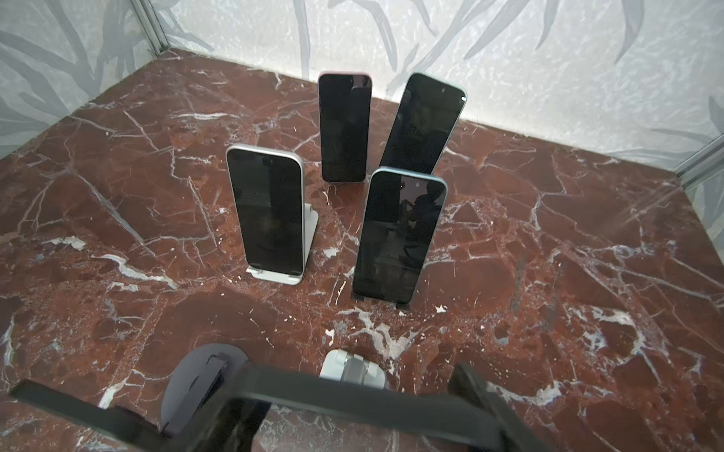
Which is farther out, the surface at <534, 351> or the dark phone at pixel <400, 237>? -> The surface at <534, 351>, by depth.
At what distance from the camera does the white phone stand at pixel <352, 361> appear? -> Somewhere near 25.6 cm.
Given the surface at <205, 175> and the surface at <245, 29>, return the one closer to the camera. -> It's the surface at <205, 175>.
